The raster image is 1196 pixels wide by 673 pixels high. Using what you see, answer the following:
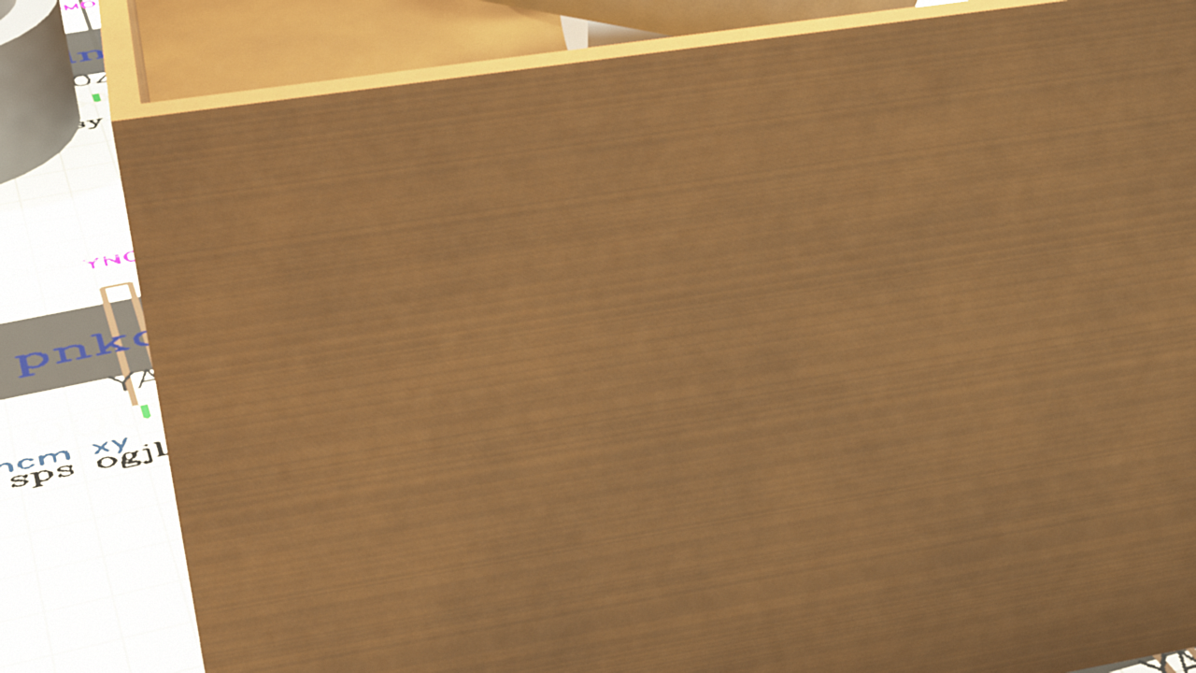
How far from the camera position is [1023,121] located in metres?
0.377

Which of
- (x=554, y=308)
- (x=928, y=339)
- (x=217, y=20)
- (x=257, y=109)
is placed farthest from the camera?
(x=217, y=20)

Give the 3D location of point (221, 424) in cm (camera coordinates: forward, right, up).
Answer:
(36.8, -7.0, -1.6)

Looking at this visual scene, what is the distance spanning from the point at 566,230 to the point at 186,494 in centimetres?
8.8

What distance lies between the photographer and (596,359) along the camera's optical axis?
1.252 feet

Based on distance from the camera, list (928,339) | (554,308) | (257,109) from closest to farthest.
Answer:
(257,109) → (554,308) → (928,339)

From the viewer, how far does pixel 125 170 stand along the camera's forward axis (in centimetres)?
33.7

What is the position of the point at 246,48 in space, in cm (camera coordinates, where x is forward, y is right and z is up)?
(75.6, -13.4, 11.0)

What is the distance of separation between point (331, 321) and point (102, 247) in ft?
0.973

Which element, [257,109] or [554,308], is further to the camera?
[554,308]

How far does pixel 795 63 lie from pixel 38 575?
0.821 ft

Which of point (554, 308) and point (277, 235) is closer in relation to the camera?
point (277, 235)

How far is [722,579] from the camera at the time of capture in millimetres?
420

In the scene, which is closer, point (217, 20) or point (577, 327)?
point (577, 327)

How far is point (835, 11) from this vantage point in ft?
1.480

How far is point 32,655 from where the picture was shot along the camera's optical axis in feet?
1.554

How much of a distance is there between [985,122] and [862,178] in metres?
0.025

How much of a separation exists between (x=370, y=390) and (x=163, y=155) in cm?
6.2

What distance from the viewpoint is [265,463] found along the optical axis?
1.232 ft

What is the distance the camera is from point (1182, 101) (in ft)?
1.260

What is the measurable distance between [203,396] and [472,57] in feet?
1.306

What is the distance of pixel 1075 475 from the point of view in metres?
0.429

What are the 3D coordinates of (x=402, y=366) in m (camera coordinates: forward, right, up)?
(0.372, -0.037, -0.006)
